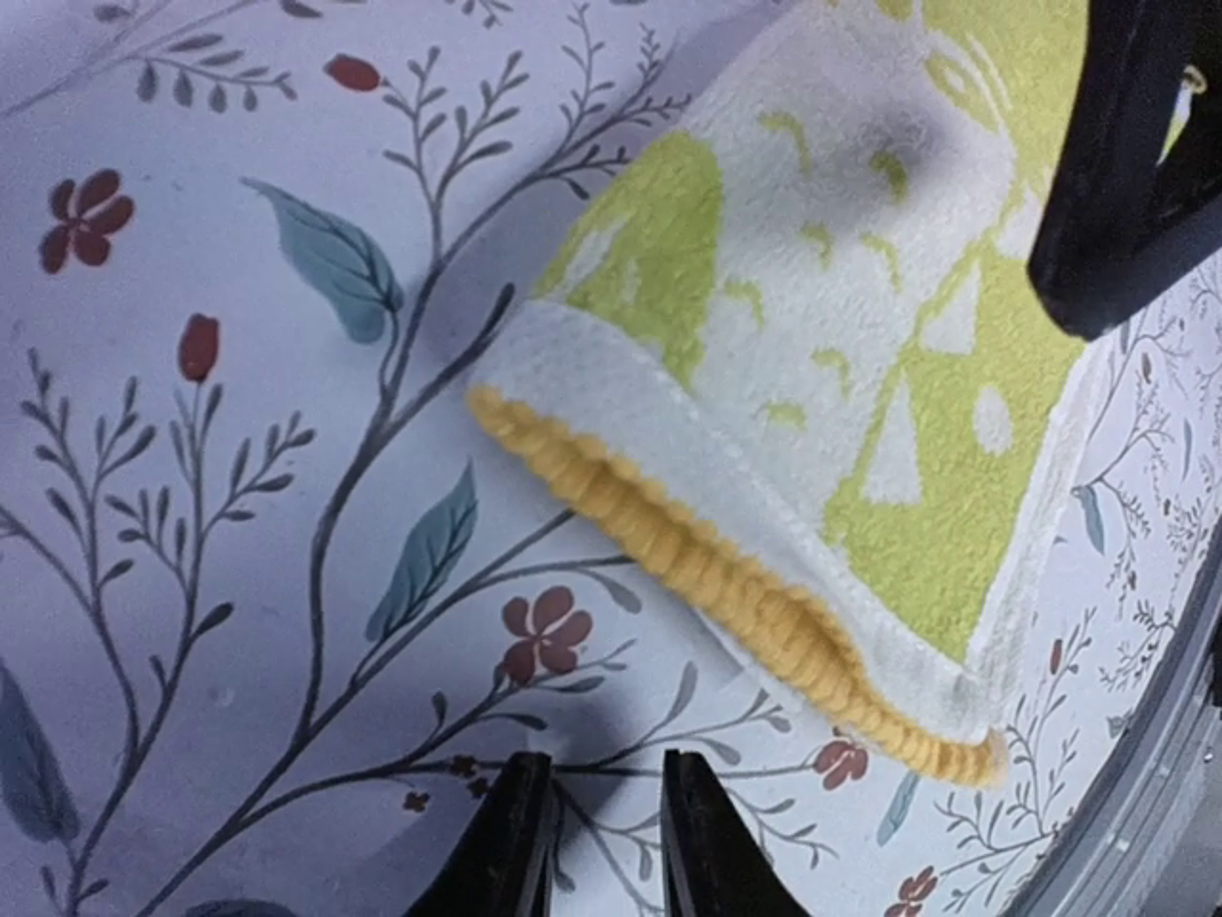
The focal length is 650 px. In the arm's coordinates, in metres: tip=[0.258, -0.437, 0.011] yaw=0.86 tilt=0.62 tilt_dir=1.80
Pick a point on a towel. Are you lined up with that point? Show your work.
Towel: pixel (787, 363)
Going straight down, the gripper lands at: (593, 764)
Gap right in the image ≈ 0.024 m
Gap up in the image ≈ 0.064 m
Image right, in the arm's axes = (cos(yaw), sin(yaw)) = (cos(0.86), sin(0.86)) = (0.652, 0.758)
Image up, in the arm's axes = (-sin(yaw), cos(yaw)) = (-0.758, 0.652)
Move = gap right × image right + gap up × image up = 0.024 × (0.652, 0.758) + 0.064 × (-0.758, 0.652) = (-0.033, 0.060) m
Goal = tip + move = (0.258, -0.437) + (-0.033, 0.060) = (0.225, -0.377) m
Distance to move = √((-0.033)² + 0.060²) = 0.068 m
Lined up (within 0.02 m)? 0.068 ≥ 0.02, so no
